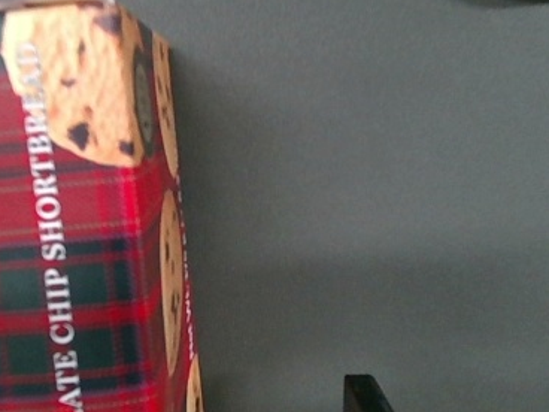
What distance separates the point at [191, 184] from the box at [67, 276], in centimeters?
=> approximately 9.1 centimeters
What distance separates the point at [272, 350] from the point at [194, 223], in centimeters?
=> approximately 5.1 centimeters
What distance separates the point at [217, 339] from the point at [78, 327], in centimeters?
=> approximately 9.9 centimeters
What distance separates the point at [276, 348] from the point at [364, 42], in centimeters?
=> approximately 10.6 centimeters
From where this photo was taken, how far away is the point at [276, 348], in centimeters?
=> approximately 20.0 centimeters
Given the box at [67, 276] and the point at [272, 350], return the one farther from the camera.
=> the point at [272, 350]
